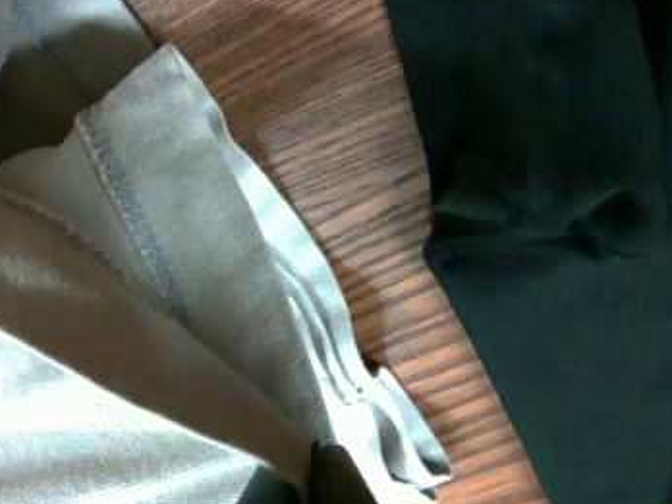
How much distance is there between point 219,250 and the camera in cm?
12.3

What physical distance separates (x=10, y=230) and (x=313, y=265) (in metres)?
0.073

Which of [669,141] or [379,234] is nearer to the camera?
[669,141]

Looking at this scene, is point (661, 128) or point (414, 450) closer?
point (661, 128)

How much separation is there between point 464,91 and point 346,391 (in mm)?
88

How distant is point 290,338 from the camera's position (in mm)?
121

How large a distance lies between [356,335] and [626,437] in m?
0.087

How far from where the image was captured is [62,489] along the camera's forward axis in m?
0.146

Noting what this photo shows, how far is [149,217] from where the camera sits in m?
0.122

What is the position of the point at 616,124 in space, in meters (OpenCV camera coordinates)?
(0.051, -0.023, 0.117)

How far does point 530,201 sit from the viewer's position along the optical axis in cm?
12.9

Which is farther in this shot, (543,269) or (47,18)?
(543,269)

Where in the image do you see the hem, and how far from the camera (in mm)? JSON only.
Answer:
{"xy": [159, 263], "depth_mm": 123}

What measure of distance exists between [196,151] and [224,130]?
19 millimetres

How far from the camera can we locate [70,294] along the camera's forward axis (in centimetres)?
10.7

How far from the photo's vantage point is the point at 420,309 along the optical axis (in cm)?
17.0

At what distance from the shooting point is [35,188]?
0.394 feet

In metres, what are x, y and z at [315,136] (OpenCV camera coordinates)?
(-0.005, -0.027, 0.144)
